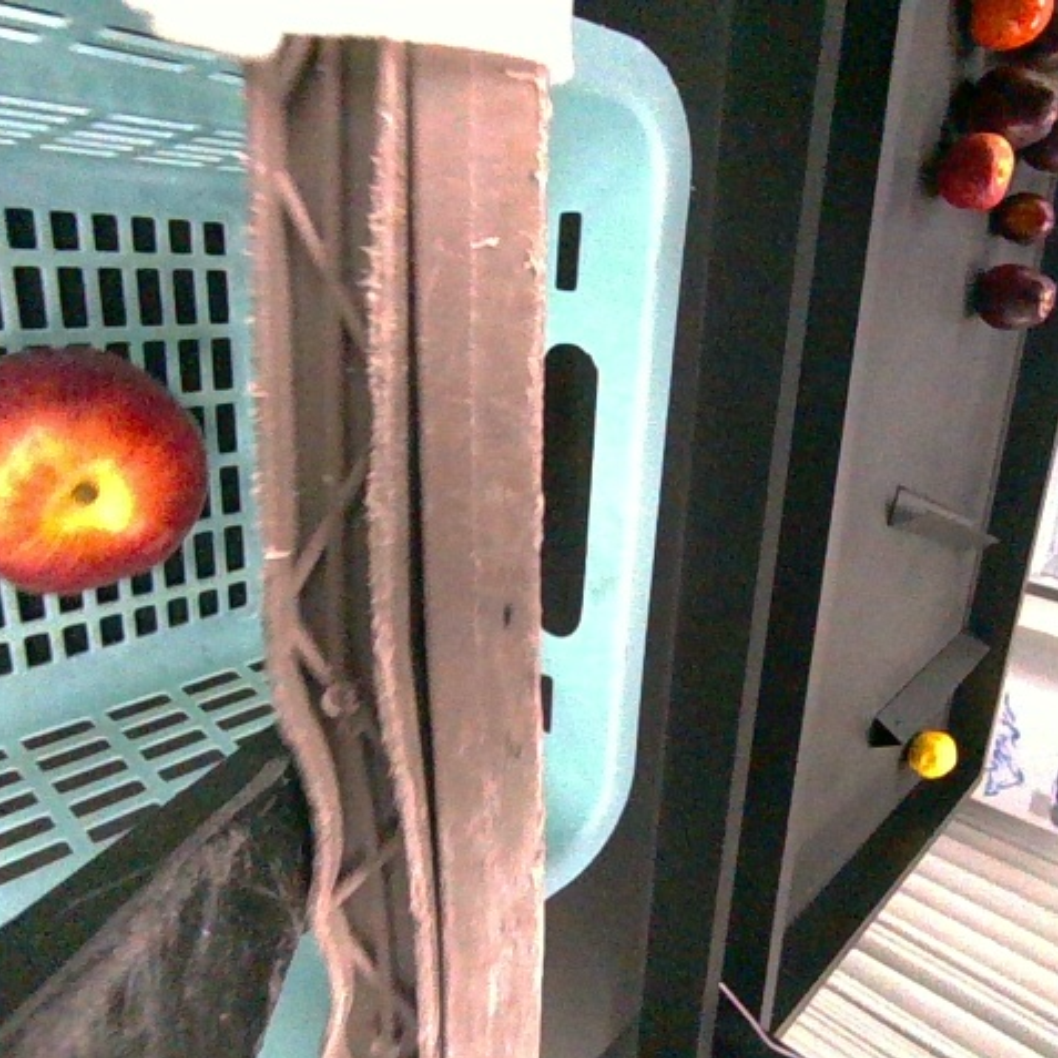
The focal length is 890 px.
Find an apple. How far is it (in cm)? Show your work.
Pixel: (63, 466)
Opposite edges: (31, 348), (97, 585)
Size in pixels = sqrt((97 - 31)^2 + (585 - 348)^2) = 246 px
Actual size: about 7.4 cm
Distance from the camera = focal length * actual size / size in pixels = 890 * 7.4 / 246 = 26.8 cm
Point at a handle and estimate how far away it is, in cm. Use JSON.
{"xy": [455, 555], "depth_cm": 8.4}
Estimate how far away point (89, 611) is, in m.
0.337
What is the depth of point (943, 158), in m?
0.913
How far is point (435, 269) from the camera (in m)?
0.076
